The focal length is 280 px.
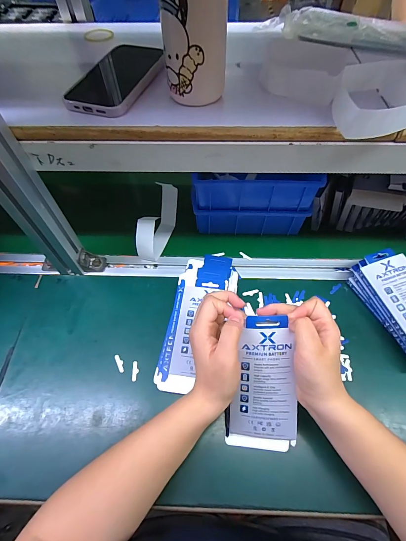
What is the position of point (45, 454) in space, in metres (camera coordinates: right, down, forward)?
(-0.193, 0.226, 0.343)

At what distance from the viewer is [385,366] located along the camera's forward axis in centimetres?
38.7

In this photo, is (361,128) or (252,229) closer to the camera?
(361,128)

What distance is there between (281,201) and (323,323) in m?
0.21

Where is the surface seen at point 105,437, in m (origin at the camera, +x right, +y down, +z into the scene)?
(-0.121, 0.209, 0.350)

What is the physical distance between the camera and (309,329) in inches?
11.28

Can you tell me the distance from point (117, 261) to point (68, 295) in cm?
9.6

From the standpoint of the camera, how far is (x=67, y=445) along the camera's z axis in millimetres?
348

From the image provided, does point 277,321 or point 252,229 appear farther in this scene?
point 252,229

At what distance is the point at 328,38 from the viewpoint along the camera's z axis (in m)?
0.40

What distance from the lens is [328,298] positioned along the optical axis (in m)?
0.44

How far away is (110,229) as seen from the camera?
0.77 m

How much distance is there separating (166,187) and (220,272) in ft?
0.60

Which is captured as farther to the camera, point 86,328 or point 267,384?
point 86,328

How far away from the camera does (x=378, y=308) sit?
40.6 centimetres

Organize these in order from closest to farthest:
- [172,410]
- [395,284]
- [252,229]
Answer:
[172,410] → [395,284] → [252,229]

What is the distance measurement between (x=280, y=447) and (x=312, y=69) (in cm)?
43.1

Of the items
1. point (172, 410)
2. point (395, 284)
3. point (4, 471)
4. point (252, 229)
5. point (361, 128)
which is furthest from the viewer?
point (252, 229)

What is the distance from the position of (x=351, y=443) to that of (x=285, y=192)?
32.9 centimetres

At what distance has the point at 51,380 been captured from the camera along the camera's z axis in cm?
38.6

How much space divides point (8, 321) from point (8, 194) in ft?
0.69

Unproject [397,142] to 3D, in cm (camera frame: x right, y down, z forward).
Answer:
(20.7, -13.6, 29.7)

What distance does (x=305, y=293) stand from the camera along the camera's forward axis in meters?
0.45
